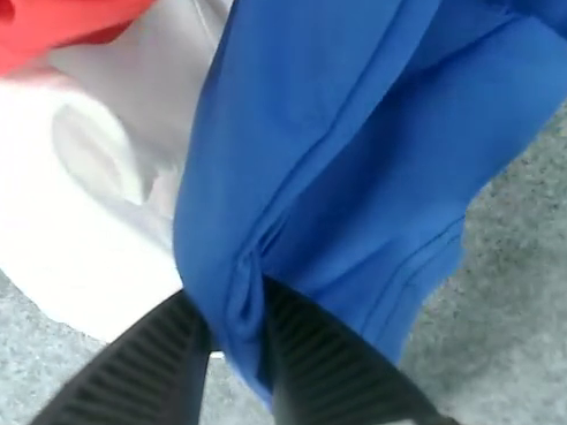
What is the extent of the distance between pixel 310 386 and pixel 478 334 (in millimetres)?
174

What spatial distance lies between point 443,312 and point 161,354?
0.17 meters

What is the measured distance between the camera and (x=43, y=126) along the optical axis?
112 mm

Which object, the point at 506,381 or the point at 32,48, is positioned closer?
the point at 32,48

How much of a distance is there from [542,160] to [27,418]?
26.6 cm

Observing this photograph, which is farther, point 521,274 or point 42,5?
point 521,274

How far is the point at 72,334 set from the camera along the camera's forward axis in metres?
0.24

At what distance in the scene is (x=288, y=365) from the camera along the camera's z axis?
0.10 metres

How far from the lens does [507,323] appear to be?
24.2 centimetres

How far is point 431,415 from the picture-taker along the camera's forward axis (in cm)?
8.4

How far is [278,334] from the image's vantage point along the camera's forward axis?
0.11 metres

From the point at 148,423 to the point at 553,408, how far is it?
0.24m

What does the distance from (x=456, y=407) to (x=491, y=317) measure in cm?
5.0

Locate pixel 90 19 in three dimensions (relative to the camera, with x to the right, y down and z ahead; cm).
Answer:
(-3.9, -3.9, 10.3)

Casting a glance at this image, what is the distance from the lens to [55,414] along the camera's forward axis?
0.08 meters

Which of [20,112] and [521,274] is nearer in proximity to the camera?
[20,112]

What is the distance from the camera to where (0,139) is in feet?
0.38

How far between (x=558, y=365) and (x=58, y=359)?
23.4 centimetres

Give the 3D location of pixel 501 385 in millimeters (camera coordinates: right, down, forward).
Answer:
(103, 82, 253)

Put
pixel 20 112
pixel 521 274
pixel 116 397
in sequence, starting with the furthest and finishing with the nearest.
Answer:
pixel 521 274 > pixel 20 112 > pixel 116 397

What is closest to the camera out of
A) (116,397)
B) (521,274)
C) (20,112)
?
(116,397)

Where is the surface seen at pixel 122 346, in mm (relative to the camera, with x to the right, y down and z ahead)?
(-31, 25, 100)

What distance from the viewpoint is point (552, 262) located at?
0.759 ft
